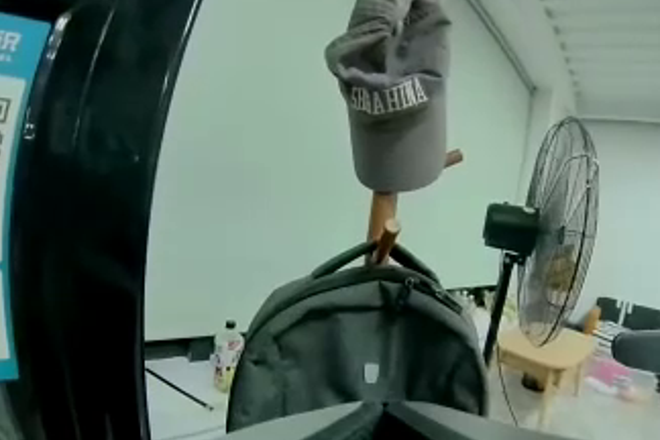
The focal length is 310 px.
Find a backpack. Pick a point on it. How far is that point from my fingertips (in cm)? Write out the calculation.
Where the fingertips would meet: at (397, 398), depth ≈ 11.0 cm
Backpack: at (339, 335), depth ≈ 33.2 cm
Forward = object depth − fingertip depth = 33.2 − 11.0 = 22.2 cm
Right of the fingertips ≈ -4.9 cm
Down from the fingertips ≈ 3.3 cm
Straight-line distance = √(forward² + right² + down²) = √(22.2² + (-4.9)² + 3.3²) = 23.0 cm
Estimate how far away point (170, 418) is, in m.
0.71
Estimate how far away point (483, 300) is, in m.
2.61
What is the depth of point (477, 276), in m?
2.38
